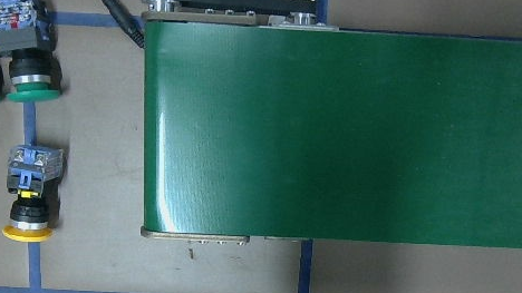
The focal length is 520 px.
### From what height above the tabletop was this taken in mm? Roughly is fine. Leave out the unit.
446

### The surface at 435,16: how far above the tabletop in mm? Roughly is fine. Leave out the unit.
0

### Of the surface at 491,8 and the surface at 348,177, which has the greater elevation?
surface at 348,177

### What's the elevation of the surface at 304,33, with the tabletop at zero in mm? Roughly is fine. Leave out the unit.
73

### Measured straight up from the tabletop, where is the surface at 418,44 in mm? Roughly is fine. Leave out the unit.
72

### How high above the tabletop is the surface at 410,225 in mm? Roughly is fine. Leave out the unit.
73

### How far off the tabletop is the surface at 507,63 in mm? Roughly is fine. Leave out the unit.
72

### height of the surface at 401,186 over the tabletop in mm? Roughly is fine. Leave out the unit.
73

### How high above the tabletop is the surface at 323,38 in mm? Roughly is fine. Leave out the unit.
73

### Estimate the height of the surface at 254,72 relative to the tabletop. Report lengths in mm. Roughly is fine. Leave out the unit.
74

